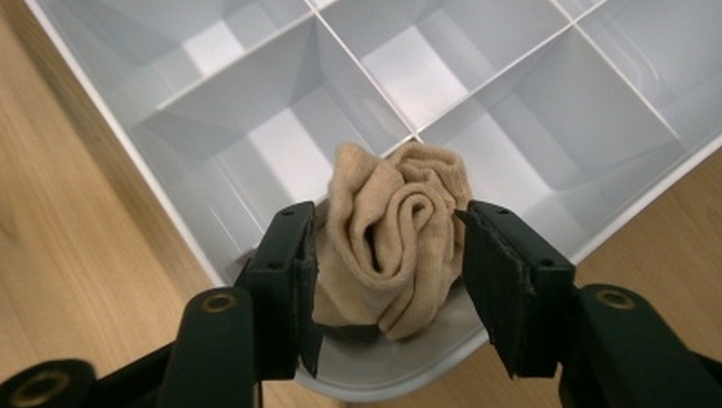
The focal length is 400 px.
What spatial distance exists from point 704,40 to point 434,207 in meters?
0.17

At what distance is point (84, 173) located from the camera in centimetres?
19.3

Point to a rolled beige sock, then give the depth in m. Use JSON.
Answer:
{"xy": [394, 247], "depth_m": 0.125}

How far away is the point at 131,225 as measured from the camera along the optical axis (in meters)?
0.19

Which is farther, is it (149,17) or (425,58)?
(425,58)

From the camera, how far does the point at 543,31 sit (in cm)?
16.8

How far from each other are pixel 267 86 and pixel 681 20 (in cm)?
19.9

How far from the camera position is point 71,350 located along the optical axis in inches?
6.98

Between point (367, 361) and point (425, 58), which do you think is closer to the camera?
point (367, 361)

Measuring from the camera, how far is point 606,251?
192mm

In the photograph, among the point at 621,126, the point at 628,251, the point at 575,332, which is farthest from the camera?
the point at 628,251

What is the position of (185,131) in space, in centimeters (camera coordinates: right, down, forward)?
(-7.2, -3.0, 16.1)

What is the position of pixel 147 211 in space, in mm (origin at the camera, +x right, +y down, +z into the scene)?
(-104, 4, 190)

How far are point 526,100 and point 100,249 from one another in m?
0.22

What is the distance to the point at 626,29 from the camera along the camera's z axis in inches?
8.26

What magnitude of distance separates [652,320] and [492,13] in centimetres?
16.7

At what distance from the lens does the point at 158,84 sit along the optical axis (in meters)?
0.20

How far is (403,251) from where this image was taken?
12.6 cm
